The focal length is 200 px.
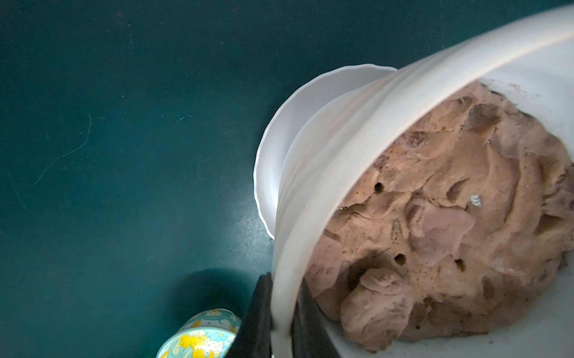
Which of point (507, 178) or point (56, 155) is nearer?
point (507, 178)

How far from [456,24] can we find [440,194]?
0.603 ft

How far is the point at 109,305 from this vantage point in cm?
28.2

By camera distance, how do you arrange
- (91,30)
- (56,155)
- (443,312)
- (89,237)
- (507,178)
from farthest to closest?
(89,237) > (56,155) > (91,30) > (443,312) > (507,178)

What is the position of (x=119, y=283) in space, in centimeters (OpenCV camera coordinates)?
(-22.4, 13.9, 27.2)

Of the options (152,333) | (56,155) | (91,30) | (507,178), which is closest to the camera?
(507,178)

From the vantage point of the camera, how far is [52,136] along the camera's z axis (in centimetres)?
21.6

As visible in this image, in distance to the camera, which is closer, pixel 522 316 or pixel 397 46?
pixel 522 316

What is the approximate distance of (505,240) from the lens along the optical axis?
124 mm

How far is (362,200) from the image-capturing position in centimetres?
11.9

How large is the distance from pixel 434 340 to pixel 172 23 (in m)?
0.334

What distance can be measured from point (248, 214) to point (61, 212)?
0.740 feet

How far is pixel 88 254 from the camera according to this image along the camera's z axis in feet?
0.846

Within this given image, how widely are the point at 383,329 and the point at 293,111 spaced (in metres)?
0.182

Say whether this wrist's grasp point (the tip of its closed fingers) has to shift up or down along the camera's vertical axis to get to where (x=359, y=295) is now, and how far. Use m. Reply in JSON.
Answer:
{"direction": "down", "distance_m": 0.018}

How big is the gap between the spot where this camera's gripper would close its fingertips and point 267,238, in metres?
0.164

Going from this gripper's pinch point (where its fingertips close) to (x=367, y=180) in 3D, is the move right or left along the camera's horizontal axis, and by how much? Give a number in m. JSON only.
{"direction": "right", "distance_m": 0.047}

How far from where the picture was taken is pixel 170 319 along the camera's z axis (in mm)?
290

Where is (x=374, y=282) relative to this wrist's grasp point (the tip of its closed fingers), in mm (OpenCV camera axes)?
(54, 10, 24)

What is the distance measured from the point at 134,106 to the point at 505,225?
31.8 centimetres

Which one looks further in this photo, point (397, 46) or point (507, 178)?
point (397, 46)

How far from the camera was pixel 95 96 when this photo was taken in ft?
0.675

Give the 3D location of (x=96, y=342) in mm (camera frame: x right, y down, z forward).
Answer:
(-283, 239, 302)

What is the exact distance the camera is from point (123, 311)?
28.6 centimetres

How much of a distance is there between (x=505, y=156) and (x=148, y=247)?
346mm

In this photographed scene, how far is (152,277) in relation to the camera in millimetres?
270

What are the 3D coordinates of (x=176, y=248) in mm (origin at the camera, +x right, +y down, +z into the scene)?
(-139, 89, 258)
